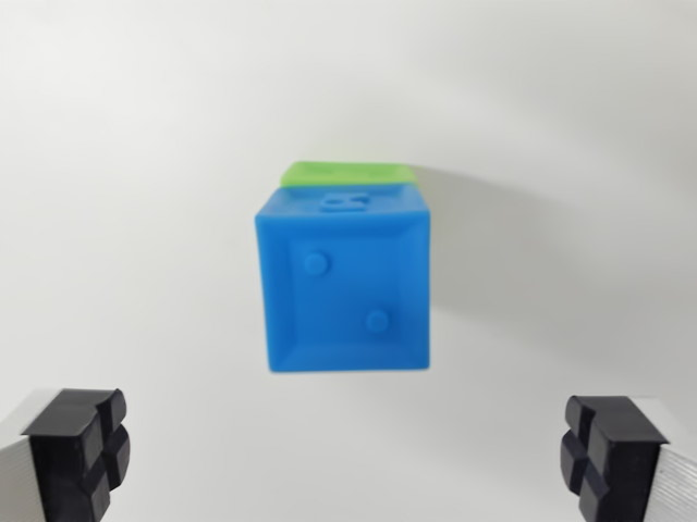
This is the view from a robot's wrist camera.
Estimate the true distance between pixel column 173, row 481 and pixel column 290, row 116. Roughly 212 millimeters in a straight line.
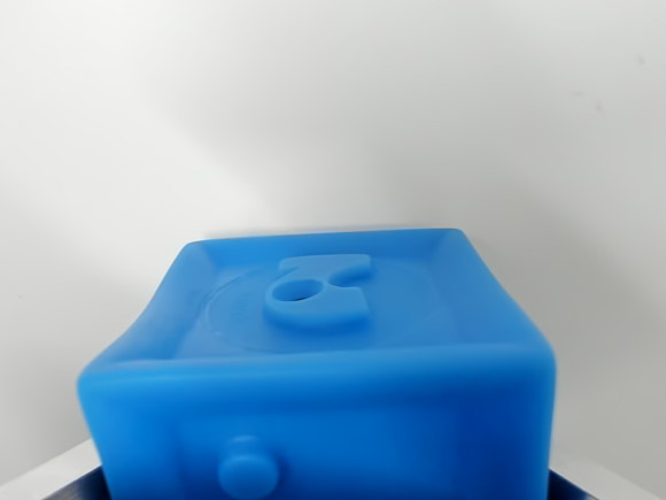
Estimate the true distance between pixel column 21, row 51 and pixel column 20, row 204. Roughly 29 millimeters in a straight line.
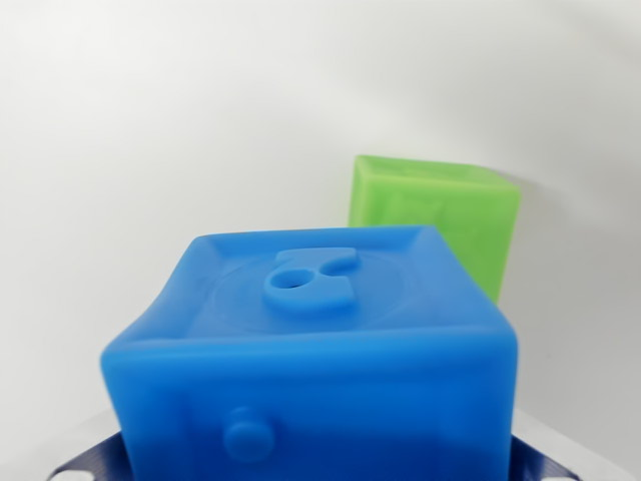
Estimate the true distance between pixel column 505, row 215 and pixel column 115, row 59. Roughly 165 millimeters in a straight line.
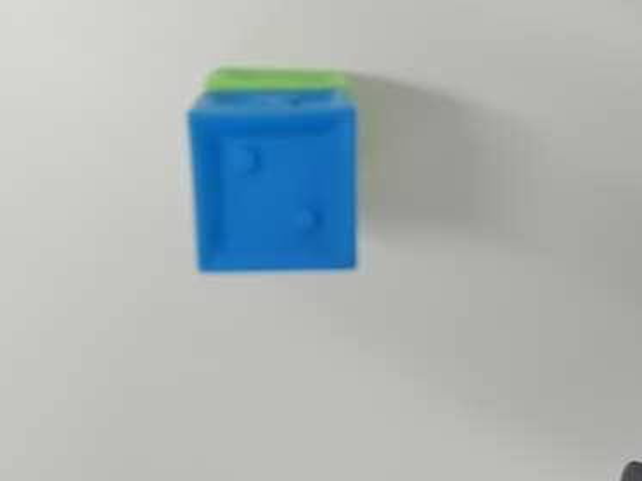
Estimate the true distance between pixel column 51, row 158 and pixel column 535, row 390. Roughly 246 millimeters in a straight line.
